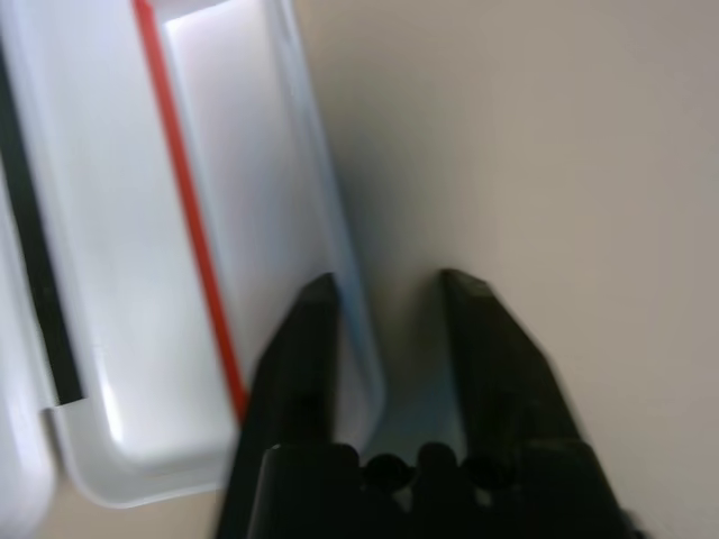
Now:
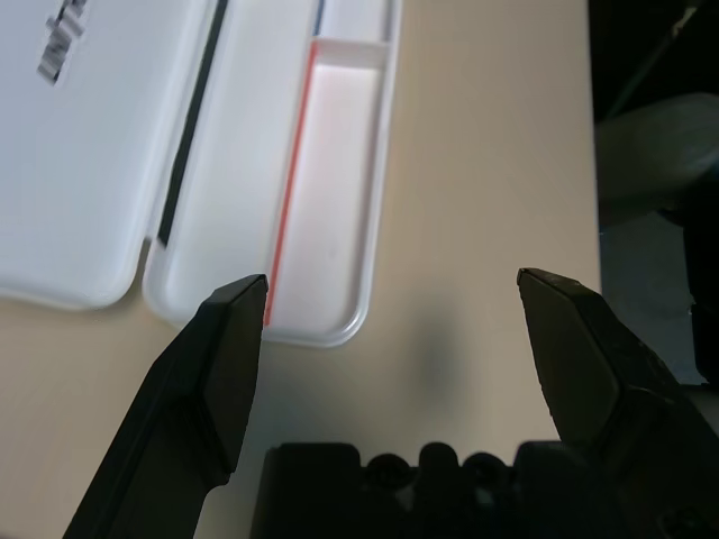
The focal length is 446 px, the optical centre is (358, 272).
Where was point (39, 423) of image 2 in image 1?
out of view
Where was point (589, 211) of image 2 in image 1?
out of view
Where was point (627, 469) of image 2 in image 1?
on the gripper
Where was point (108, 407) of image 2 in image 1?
out of view
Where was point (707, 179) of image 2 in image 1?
out of view
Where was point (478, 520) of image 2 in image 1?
on the gripper
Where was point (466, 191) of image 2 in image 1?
out of view
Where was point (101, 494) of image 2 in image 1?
on the gripper
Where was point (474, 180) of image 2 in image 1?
out of view
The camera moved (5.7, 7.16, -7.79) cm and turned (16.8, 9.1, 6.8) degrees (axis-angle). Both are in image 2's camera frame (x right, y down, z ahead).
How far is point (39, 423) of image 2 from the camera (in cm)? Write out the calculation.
Same point in image 1: out of view, so can't triangulate
Estimated depth ≈ 16.2 cm
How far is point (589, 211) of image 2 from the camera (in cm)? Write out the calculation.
Same point in image 1: out of view, so can't triangulate
Estimated depth ≈ 19.8 cm
